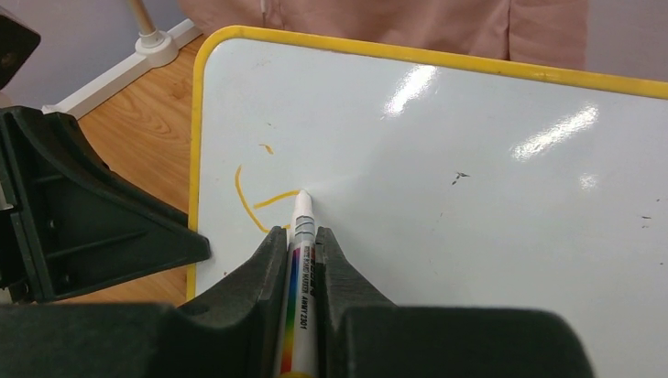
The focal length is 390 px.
How far off is the spot at pixel (60,81) from whoever took this picture? A rough figure will do. Answer in a sentence.

The spot at pixel (60,81) lies at roughly 21 inches from the camera.

What distance separates the spot at pixel (82,219) from the camera? A rough figure will do. Answer in a sentence.

The spot at pixel (82,219) lies at roughly 8 inches from the camera.

If you measured from the camera, would the spot at pixel (287,340) or the spot at pixel (122,289) be closer? Answer in a sentence.

In this photo, of the spot at pixel (287,340) and the spot at pixel (122,289), the one closer to the camera is the spot at pixel (287,340).

Check which of the spot at pixel (553,186) and the spot at pixel (249,5) is farther from the camera. Answer in a sentence.

Between the spot at pixel (553,186) and the spot at pixel (249,5), the greater distance from the camera belongs to the spot at pixel (249,5).

